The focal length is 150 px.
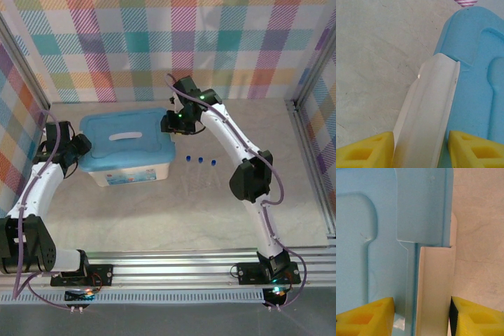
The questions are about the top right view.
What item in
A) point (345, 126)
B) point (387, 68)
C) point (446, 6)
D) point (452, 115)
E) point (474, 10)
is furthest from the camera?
point (446, 6)

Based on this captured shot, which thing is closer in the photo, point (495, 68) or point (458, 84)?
point (458, 84)

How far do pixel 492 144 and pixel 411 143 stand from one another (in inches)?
1.63

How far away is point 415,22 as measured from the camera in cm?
32.5

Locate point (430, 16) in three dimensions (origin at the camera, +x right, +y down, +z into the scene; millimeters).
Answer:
(25, -161, 346)

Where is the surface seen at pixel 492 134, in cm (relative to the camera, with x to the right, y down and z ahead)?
(6.1, 4.3, 12.2)

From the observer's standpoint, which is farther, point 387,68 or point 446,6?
point 446,6

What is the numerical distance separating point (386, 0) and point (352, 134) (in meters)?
0.272

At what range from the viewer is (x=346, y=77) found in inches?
9.50

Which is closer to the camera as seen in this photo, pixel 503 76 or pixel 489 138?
pixel 489 138

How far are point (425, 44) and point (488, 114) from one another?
232 millimetres

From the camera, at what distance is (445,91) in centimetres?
9.8

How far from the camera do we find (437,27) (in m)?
0.347

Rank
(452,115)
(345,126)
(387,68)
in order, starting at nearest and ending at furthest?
(452,115) → (345,126) → (387,68)

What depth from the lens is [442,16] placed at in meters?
0.361

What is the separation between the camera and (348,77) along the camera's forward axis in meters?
0.243

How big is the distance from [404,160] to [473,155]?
36 mm

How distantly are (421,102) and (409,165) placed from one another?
3.6 cm

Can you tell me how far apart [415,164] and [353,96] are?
19.6cm

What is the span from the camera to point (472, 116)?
114 mm

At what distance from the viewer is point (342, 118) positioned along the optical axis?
8.86 inches

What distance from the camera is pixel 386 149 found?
0.075 metres

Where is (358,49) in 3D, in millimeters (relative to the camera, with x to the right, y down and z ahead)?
(-111, -61, 260)
